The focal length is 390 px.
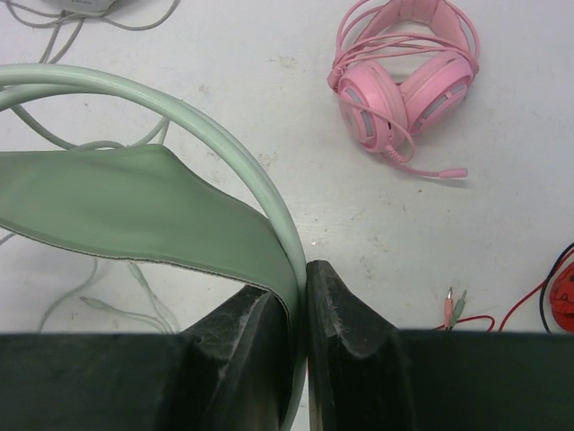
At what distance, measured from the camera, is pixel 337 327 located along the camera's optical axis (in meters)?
0.077

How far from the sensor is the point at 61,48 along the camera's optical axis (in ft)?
1.934

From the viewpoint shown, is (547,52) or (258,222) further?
(547,52)

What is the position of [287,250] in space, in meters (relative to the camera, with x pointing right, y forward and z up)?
(0.000, 0.120, -0.011)

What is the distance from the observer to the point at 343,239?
49.0cm

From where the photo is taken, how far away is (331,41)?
532mm

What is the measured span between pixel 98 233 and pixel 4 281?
22.22 inches

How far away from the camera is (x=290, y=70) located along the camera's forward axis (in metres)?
0.534

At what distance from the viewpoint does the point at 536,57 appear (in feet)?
1.599

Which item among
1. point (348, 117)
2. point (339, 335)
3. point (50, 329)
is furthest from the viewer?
point (50, 329)

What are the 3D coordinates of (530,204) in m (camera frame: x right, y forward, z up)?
(0.300, 0.463, 0.014)

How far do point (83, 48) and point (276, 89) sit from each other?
0.301 metres

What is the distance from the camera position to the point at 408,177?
19.26 inches

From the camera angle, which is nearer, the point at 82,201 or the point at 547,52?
the point at 82,201

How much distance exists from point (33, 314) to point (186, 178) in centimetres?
53.7

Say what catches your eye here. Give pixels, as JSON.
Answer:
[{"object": "band", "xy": [105, 206]}, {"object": "pink headphones", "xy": [405, 76]}]

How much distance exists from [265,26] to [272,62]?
0.185 ft

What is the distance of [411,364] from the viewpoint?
3.1 centimetres
